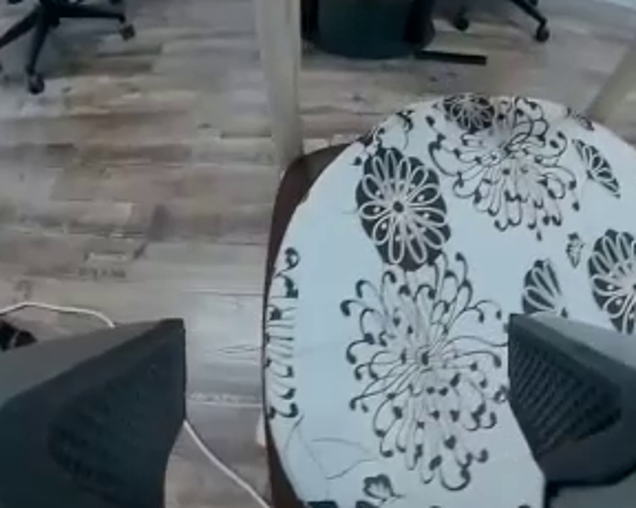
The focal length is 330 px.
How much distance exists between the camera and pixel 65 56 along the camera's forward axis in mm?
973

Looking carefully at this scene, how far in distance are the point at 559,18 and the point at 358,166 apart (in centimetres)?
182.9

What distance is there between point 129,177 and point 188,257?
28.2 cm

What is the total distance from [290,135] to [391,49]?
3.181ft

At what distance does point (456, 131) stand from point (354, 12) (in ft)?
3.814

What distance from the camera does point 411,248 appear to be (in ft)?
0.755

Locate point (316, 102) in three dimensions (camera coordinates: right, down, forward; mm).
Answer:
(-8, -430, 890)

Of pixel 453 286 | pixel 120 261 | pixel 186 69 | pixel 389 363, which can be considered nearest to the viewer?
pixel 389 363

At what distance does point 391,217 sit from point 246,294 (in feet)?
1.618

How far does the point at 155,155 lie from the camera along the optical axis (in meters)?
0.796

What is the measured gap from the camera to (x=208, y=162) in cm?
79.0

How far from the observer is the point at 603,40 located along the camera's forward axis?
108.4 centimetres

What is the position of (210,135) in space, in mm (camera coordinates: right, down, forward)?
(-288, -299, 824)

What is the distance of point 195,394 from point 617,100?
759 mm

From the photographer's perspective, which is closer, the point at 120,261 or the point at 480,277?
the point at 480,277

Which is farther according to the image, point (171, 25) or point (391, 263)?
point (171, 25)

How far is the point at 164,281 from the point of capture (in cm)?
67.8

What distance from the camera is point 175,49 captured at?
3.205 feet

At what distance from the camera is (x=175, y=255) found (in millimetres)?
700

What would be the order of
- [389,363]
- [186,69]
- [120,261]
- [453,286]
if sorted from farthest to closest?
1. [186,69]
2. [120,261]
3. [453,286]
4. [389,363]

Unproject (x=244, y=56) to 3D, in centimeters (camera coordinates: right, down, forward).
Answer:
(-26.0, -63.8, 96.4)

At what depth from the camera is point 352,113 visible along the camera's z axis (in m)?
0.873

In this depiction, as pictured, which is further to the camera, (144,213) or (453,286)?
(144,213)
